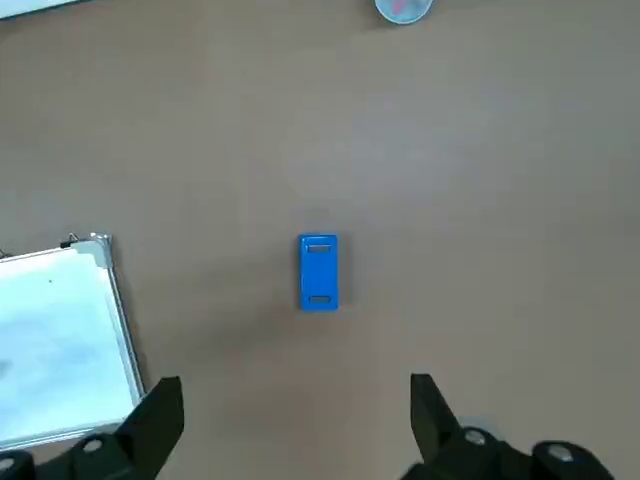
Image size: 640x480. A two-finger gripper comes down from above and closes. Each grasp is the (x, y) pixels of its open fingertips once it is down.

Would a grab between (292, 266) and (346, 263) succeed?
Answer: Yes

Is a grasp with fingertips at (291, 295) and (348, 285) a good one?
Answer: Yes

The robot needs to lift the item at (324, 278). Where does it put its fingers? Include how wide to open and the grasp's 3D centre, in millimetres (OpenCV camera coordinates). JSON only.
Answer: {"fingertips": [[295, 270], [343, 270]], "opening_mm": 71, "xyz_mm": [-3, 42, 568]}

